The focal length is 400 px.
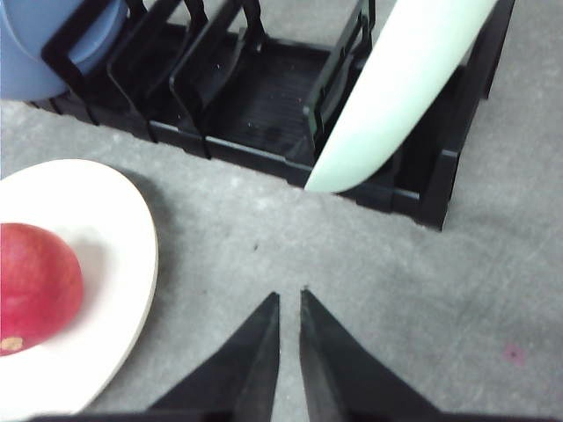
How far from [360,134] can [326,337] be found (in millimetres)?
79

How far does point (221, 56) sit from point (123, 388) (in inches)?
9.62

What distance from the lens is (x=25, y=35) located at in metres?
0.279

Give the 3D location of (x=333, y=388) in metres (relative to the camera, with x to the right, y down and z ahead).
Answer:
(0.008, 0.033, 0.073)

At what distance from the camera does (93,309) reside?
27.4cm

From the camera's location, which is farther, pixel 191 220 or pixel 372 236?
pixel 191 220

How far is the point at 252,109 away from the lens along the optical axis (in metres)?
0.322

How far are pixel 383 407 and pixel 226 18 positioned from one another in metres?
0.271

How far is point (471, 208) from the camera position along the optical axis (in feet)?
0.822

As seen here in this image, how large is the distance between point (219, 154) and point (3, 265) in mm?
152

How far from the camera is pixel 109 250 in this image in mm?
296

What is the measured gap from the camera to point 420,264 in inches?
9.50

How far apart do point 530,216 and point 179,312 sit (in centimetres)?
22.6

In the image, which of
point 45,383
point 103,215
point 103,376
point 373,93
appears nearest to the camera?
point 373,93

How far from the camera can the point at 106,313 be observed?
0.268 m

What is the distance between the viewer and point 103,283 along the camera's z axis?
282mm

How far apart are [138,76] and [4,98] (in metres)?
0.113

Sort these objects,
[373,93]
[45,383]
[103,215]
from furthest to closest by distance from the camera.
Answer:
[103,215]
[45,383]
[373,93]

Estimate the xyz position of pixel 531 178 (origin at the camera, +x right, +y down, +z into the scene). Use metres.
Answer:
(0.152, -0.020, 0.251)

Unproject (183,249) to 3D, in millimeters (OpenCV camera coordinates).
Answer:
(-75, 28, 283)

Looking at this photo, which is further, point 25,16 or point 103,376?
point 25,16

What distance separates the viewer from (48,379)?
0.837 ft
